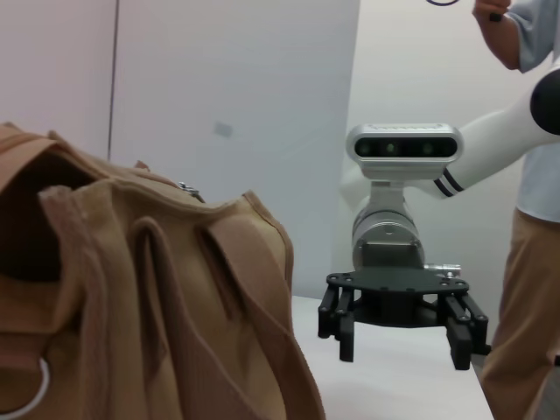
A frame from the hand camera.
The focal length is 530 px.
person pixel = x=525, y=262
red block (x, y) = not in the image
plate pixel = not visible
